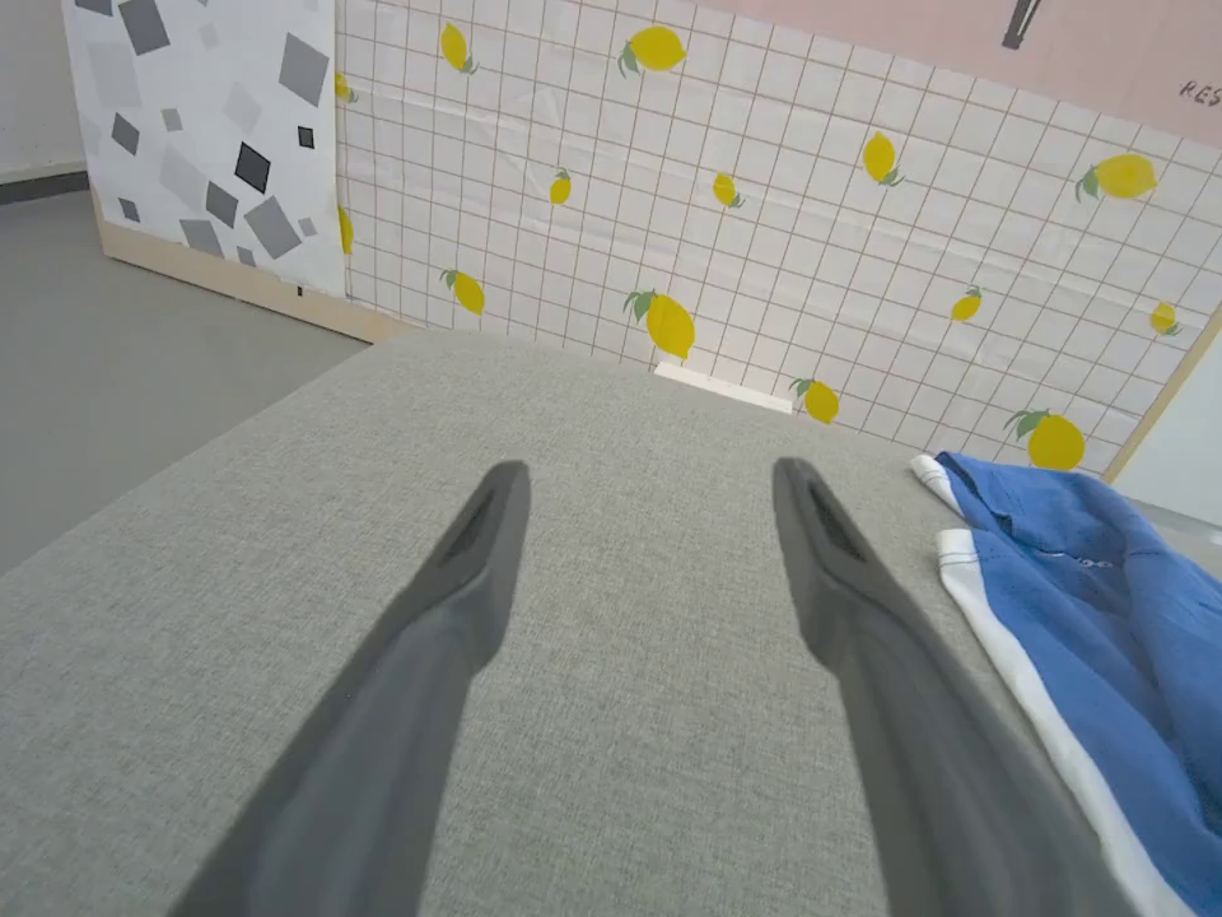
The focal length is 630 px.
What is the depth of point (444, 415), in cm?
38.2
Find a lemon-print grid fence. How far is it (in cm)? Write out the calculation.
Location: (817, 278)
Endpoints: (342, 108), (1202, 332)
Apparent size = sqrt((1202 - 342)^2 + (332 - 108)^2) = 889 px
Real size ≈ 123.8 cm
Depth = focal length * real size / apparent size = 630 * 123.8 / 889 = 87.7 cm
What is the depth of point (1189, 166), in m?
0.707
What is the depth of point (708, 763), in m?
0.214
